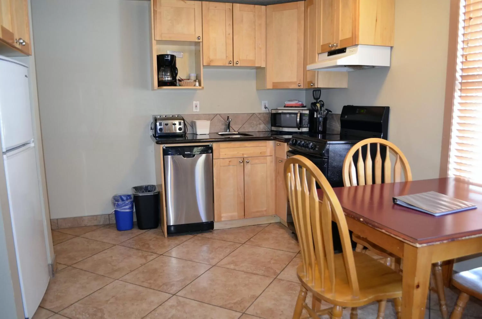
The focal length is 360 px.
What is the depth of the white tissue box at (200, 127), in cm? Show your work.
Endpoints: (193, 126), (210, 126)
Actual size ≈ 17.6 cm
Size in pixels = 210 - 193 = 17 px
Distance from the camera = focal length * actual size / size in pixels = 360 * 17.6 / 17 = 372.7 cm
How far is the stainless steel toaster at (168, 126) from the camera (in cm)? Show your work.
Endpoints: (151, 128), (186, 126)
Actual size ≈ 34.4 cm
Size in pixels = sqrt((186 - 151)^2 + (128 - 126)^2) = 35 px
Distance from the camera = focal length * actual size / size in pixels = 360 * 34.4 / 35 = 353.8 cm
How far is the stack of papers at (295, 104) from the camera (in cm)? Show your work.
Endpoints: (284, 103), (303, 103)
Actual size ≈ 21.3 cm
Size in pixels = 303 - 284 = 19 px
Distance from the camera = focal length * actual size / size in pixels = 360 * 21.3 / 19 = 403.6 cm
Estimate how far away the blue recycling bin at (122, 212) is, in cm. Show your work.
Endpoints: (122, 194), (125, 230)
Actual size ≈ 36.5 cm
Size in pixels = sqrt((125 - 122)^2 + (230 - 194)^2) = 36 px
Distance from the camera = focal length * actual size / size in pixels = 360 * 36.5 / 36 = 365.0 cm
